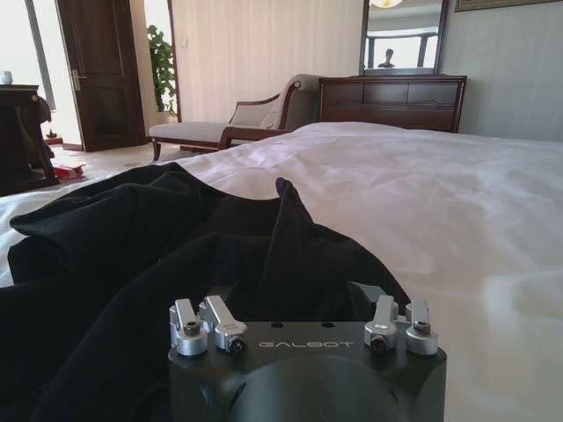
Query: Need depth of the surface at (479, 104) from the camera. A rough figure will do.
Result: About 10 feet.
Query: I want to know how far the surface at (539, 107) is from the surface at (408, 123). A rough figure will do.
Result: Best guess: 3 feet.
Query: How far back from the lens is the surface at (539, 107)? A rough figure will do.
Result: Around 9 feet.
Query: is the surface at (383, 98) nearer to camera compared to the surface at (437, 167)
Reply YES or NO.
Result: NO
